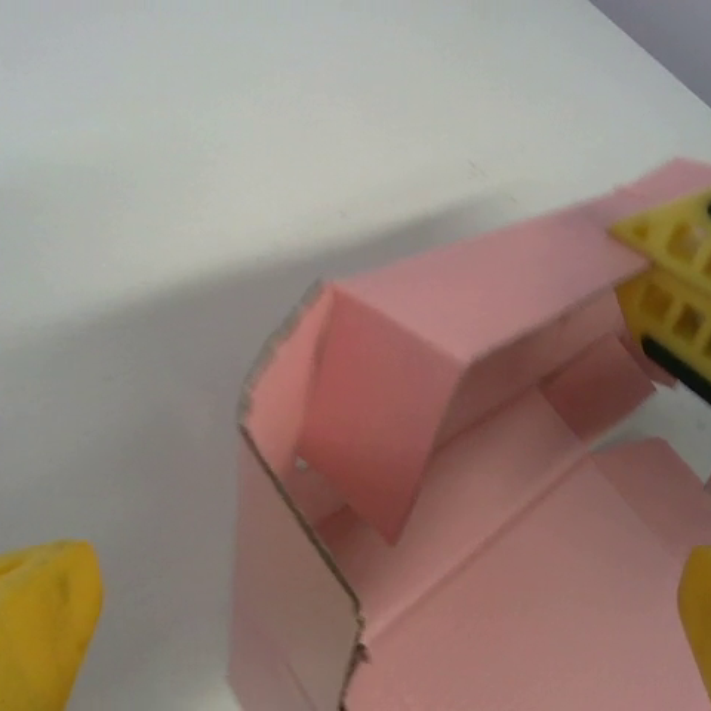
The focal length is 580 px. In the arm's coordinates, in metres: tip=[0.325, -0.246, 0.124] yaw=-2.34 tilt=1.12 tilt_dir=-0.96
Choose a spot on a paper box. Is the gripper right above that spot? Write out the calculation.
Paper box: pixel (445, 554)
Where the gripper would land: (262, 665)
Offset right in the image ≈ 0.063 m
Offset up in the image ≈ 0.040 m
Image right, in the arm's axes = (cos(yaw), sin(yaw)) = (cos(-2.34), sin(-2.34)) = (-0.696, -0.718)
Image up, in the arm's axes = (-sin(yaw), cos(yaw)) = (0.718, -0.696)
Move = offset right * image right + offset up * image up = 0.063 * (-0.696, -0.718) + 0.040 * (0.718, -0.696) = (-0.015, -0.073) m
New position = tip + move = (0.325, -0.246) + (-0.015, -0.073) = (0.310, -0.319) m
Distance to move = sqrt((-0.015)^2 + (-0.073)^2) = 0.075 m
Lined up (within 0.02 m)? 0.075 >= 0.02, so no
